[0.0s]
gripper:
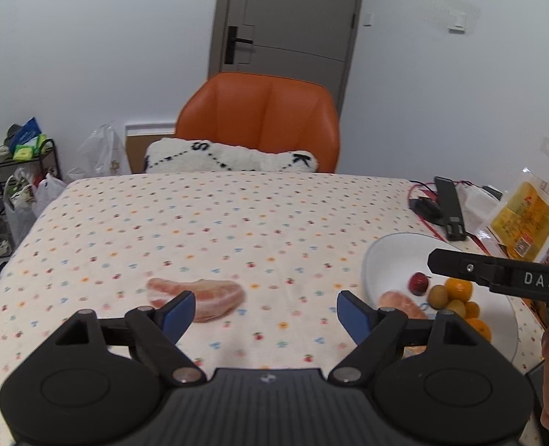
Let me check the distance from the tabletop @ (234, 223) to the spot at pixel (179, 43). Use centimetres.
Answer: 142 centimetres
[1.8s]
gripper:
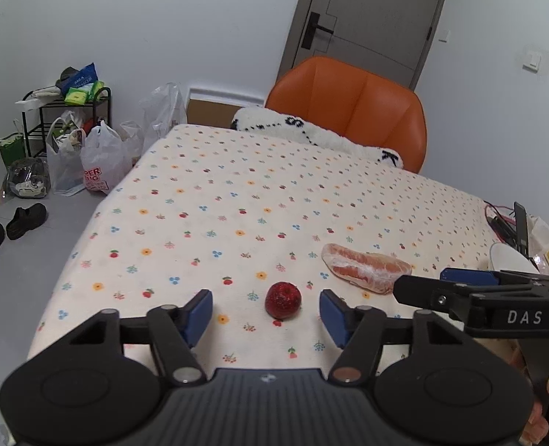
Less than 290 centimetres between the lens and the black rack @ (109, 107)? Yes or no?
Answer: Yes
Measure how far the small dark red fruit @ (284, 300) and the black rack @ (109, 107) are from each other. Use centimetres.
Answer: 176 centimetres
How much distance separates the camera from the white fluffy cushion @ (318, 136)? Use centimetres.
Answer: 69 centimetres
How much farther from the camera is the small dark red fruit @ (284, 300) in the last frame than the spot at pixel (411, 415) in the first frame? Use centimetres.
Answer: 13 centimetres
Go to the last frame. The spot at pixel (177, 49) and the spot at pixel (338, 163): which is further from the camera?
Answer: The spot at pixel (177, 49)
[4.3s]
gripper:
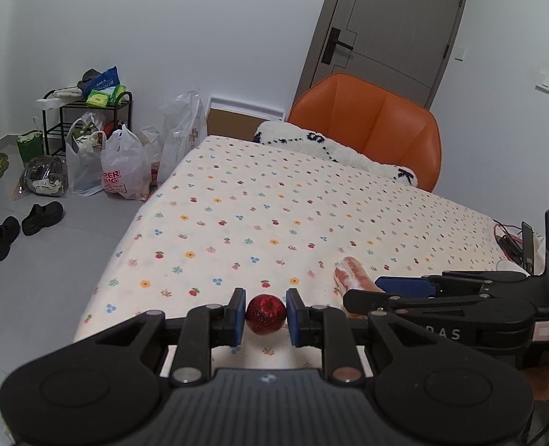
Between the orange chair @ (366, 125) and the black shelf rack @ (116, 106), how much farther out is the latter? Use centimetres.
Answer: 48 centimetres
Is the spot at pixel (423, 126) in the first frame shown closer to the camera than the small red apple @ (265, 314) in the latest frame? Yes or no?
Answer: No
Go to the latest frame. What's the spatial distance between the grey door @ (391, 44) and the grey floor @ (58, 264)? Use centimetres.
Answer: 211 centimetres
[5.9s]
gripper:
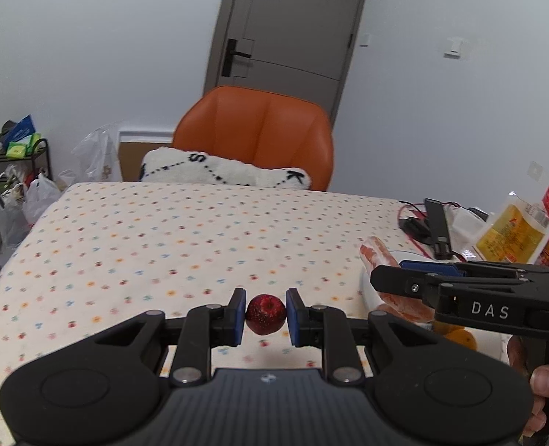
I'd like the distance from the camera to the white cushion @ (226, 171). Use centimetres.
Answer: 71 centimetres
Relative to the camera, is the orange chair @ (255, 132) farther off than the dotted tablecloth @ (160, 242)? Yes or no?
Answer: Yes
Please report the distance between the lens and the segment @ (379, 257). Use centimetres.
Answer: 19 centimetres
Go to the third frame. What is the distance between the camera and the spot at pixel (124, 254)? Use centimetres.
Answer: 20 centimetres
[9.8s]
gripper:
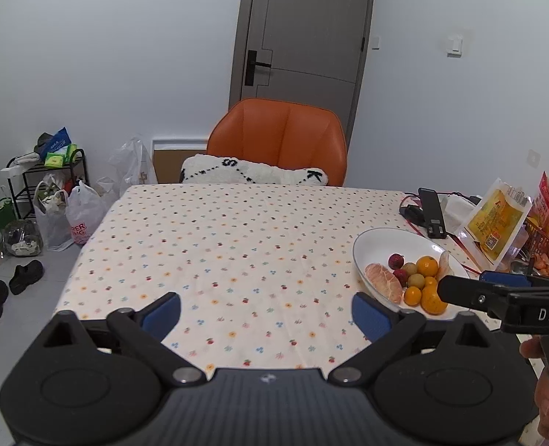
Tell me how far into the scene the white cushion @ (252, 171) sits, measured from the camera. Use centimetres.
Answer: 85 centimetres
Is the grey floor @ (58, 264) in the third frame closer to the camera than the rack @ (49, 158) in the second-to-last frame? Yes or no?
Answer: Yes
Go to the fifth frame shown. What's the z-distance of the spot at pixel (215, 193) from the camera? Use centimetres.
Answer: 55 centimetres
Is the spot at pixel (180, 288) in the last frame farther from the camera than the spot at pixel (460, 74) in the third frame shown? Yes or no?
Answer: No
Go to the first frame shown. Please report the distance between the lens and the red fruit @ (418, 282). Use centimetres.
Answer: 26 centimetres
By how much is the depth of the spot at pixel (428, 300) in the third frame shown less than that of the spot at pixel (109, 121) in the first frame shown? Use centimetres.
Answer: 119 centimetres
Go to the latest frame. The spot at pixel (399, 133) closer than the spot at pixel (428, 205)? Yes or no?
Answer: No
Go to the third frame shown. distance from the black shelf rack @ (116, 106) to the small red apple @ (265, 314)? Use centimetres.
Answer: 160 centimetres
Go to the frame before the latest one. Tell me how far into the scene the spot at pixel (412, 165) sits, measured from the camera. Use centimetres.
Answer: 113 centimetres
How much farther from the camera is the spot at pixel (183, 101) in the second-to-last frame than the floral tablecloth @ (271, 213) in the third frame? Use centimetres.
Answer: 113 centimetres
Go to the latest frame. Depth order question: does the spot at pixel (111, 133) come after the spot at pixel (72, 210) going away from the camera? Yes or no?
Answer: Yes
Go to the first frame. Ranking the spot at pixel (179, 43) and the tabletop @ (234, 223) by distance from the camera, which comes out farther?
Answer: The spot at pixel (179, 43)
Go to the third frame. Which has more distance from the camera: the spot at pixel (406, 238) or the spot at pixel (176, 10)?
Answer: The spot at pixel (176, 10)
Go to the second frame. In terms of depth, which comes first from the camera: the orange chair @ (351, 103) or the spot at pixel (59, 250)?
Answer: The orange chair @ (351, 103)
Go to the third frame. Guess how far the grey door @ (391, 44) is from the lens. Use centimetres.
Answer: 128 centimetres
